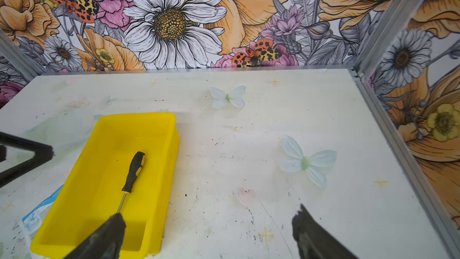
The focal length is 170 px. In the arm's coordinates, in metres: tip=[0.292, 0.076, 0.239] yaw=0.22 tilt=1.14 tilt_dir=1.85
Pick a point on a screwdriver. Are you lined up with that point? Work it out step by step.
Screwdriver: at (137, 161)
Going straight down, the gripper lands at: (226, 252)
Error right in the image: about -0.177 m
Error up in the image: about 0.150 m
Image right, in the arm's axes = (cos(yaw), sin(yaw)) = (cos(0.22), sin(0.22)) = (0.976, 0.218)
Image up, in the arm's axes = (-sin(yaw), cos(yaw)) = (-0.218, 0.976)
Move = error right * image right + error up * image up = -0.177 * (0.976, 0.218) + 0.150 * (-0.218, 0.976) = (-0.205, 0.108) m
New position = tip + move = (0.292, 0.076) + (-0.205, 0.108) = (0.087, 0.184) m
Length of the move = sqrt((-0.205)^2 + 0.108^2) = 0.232 m
Lined up (within 0.02 m)? 0.232 >= 0.02, so no
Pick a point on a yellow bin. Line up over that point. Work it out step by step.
Yellow bin: at (124, 134)
Going straight down, the gripper lands at: (226, 252)
Error right in the image: about -0.233 m
Error up in the image: about 0.223 m
Image right, in the arm's axes = (cos(yaw), sin(yaw)) = (cos(0.22), sin(0.22)) = (0.976, 0.218)
Image up, in the arm's axes = (-sin(yaw), cos(yaw)) = (-0.218, 0.976)
Move = error right * image right + error up * image up = -0.233 * (0.976, 0.218) + 0.223 * (-0.218, 0.976) = (-0.276, 0.167) m
New position = tip + move = (0.292, 0.076) + (-0.276, 0.167) = (0.016, 0.243) m
Length of the move = sqrt((-0.276)^2 + 0.167^2) = 0.323 m
Lined up already (within 0.02 m)? 0.323 >= 0.02, so no
